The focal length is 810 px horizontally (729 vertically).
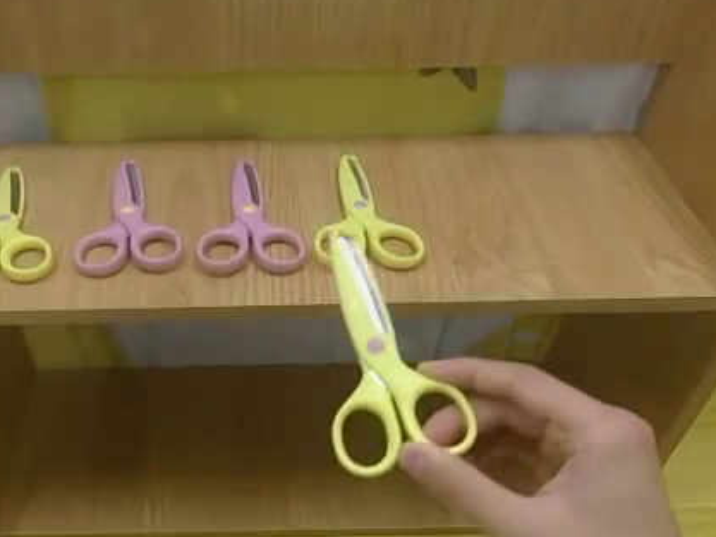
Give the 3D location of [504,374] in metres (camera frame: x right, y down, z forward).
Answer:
(0.062, 0.051, 0.355)

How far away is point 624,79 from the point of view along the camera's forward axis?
1.988 ft

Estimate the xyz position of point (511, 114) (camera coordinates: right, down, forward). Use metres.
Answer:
(0.106, -0.117, 0.627)

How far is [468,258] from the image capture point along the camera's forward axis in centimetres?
49.1

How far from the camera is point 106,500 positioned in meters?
0.604

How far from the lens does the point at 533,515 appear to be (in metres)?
0.321

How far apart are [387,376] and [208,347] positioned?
39.4 centimetres

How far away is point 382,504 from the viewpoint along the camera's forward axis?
0.629 metres

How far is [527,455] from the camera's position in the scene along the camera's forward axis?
386 mm

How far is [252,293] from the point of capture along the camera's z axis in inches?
17.71

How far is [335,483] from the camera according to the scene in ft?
2.112

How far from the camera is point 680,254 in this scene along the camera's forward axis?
502 millimetres

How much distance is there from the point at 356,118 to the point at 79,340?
33.1cm

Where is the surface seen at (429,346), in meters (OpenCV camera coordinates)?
(0.065, 0.081, 0.753)

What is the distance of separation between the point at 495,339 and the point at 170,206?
35.8 cm
